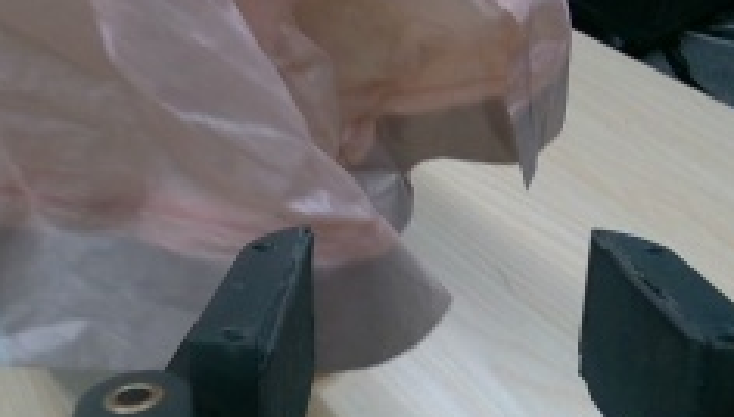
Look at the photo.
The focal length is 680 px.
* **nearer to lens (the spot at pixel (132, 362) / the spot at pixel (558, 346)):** spot at pixel (132, 362)
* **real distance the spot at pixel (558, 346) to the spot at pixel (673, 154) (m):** 0.23
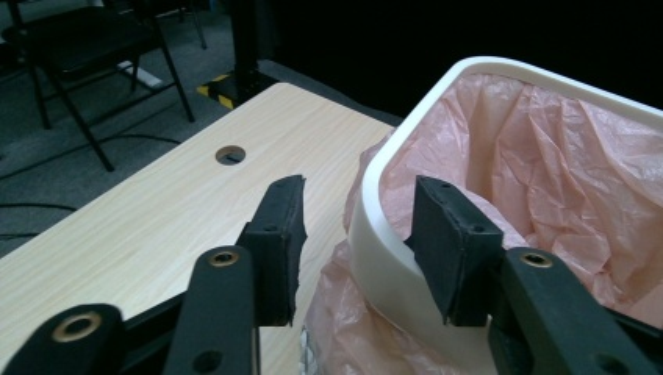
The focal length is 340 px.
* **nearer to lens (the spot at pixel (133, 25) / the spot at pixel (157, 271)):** spot at pixel (157, 271)
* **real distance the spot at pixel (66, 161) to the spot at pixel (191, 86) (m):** 0.71
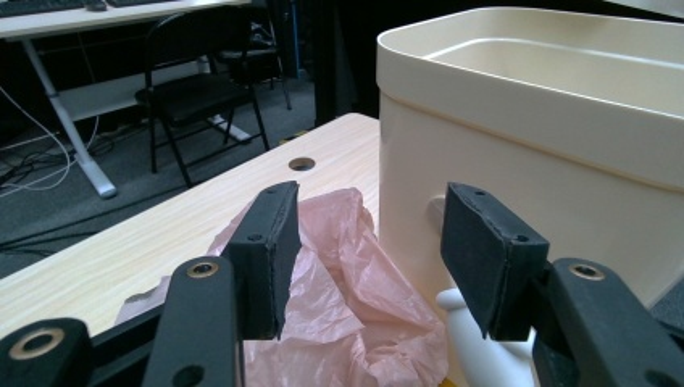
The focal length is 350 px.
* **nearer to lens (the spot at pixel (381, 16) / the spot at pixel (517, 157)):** spot at pixel (517, 157)
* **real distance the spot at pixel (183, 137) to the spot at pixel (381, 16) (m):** 1.30
